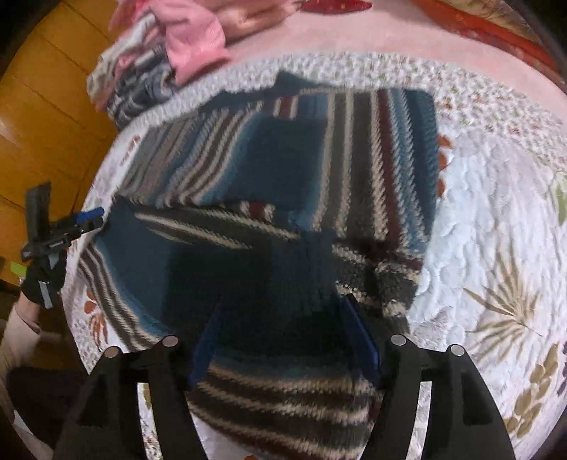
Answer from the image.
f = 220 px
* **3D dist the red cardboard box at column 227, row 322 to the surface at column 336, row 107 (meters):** No red cardboard box in view
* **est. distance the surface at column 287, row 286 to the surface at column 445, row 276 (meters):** 0.122
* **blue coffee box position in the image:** Can't see any blue coffee box
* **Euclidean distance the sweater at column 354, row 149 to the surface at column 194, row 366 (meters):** 0.183
